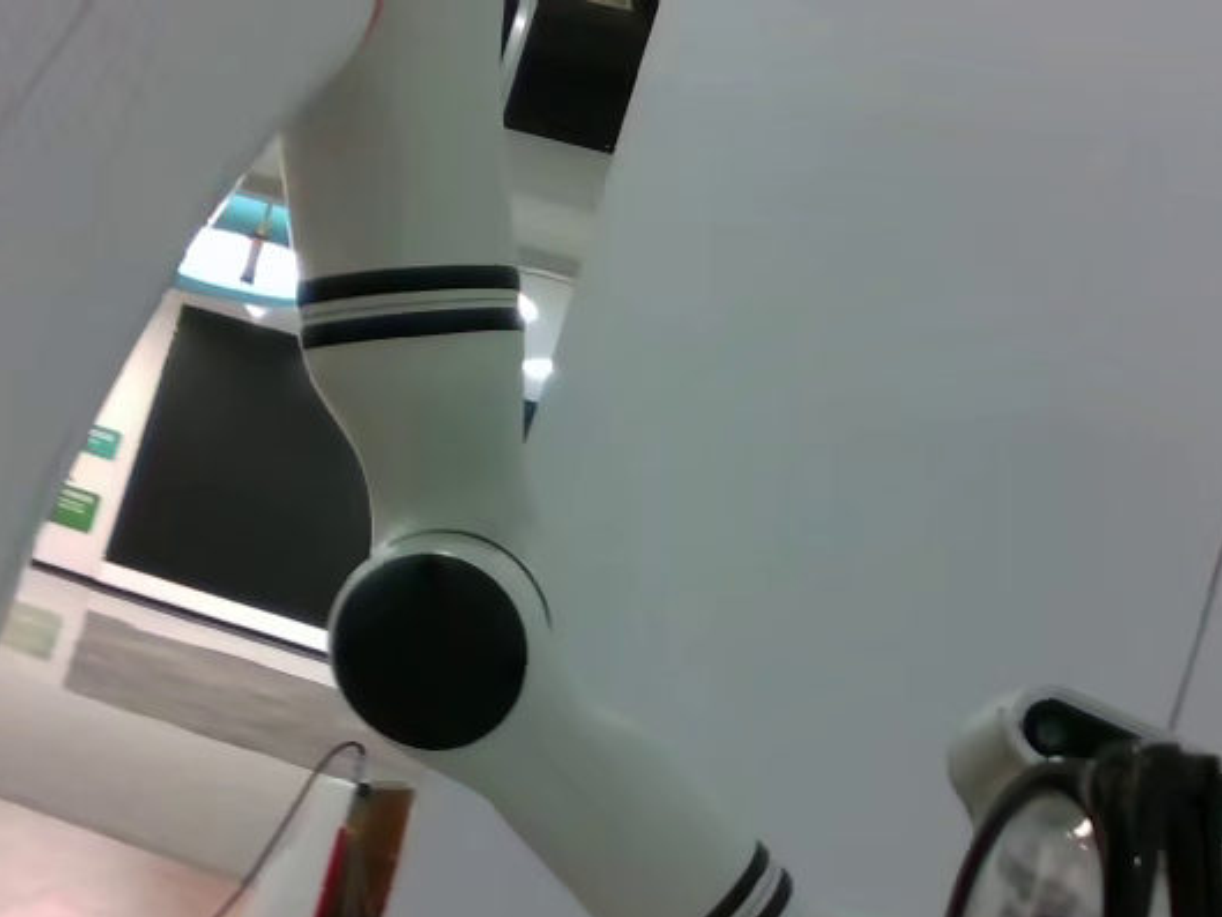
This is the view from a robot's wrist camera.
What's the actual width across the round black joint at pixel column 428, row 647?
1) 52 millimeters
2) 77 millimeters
1) 52 millimeters
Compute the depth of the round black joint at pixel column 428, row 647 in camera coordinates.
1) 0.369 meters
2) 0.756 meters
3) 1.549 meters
1) 0.369 meters
